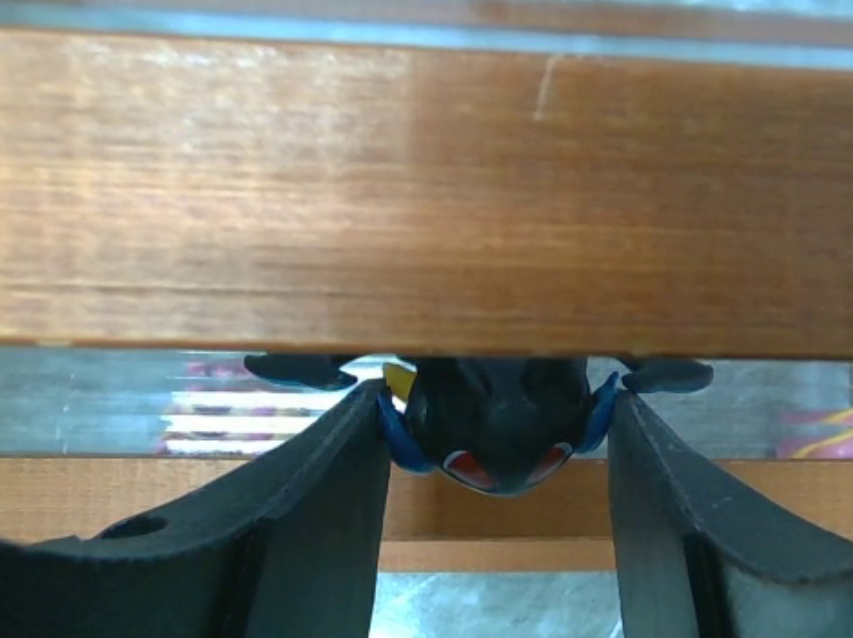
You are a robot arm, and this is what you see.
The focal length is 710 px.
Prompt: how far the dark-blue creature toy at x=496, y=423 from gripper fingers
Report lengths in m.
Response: 0.028

